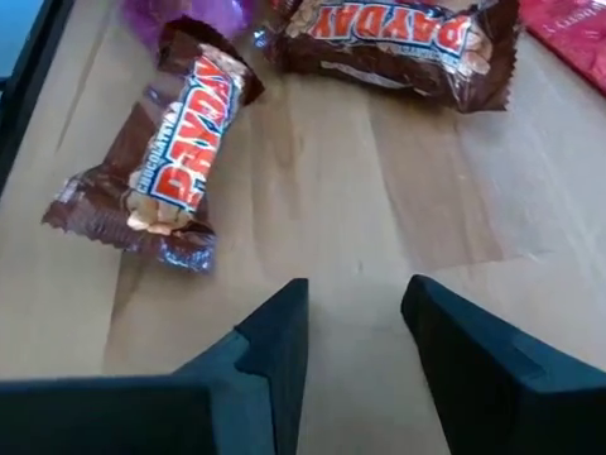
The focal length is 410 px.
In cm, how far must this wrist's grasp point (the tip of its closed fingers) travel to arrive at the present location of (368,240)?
1.6

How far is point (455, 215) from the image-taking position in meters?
0.116

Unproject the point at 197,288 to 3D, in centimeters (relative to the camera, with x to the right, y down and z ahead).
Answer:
(-2.9, 1.7, 11.8)

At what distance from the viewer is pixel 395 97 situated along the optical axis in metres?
0.140

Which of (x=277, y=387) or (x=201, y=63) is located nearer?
(x=277, y=387)

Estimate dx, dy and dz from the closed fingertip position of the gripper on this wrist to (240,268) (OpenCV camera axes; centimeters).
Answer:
(-3.6, -0.7, 1.0)

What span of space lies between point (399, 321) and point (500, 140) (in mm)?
68

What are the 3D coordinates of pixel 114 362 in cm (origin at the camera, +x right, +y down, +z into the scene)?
(-5.0, 3.6, 11.2)

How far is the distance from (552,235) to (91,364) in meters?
0.130

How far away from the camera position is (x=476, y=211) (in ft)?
0.379

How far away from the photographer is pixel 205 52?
123mm

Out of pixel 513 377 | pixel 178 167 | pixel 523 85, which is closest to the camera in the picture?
pixel 513 377

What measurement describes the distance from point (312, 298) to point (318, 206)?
0.029 metres

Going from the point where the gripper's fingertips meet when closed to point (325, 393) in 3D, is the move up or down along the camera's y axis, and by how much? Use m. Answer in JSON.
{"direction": "down", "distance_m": 0.021}

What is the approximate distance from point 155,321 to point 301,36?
4.28 inches

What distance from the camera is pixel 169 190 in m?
0.109

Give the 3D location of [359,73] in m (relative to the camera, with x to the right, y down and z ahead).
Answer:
(0.020, -0.054, 0.142)

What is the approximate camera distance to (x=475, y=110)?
12.7 centimetres

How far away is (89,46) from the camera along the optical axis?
187 millimetres

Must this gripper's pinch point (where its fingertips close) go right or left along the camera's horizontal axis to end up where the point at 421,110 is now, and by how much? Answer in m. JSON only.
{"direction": "right", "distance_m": 0.022}

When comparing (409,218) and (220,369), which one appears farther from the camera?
(409,218)

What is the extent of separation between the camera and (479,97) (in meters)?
0.125

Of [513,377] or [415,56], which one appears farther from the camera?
[415,56]

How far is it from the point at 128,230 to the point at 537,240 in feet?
0.360

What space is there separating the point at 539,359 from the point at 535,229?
0.059 meters

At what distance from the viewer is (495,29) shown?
4.92 inches

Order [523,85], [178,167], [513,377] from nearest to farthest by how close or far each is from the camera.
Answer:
[513,377] → [178,167] → [523,85]
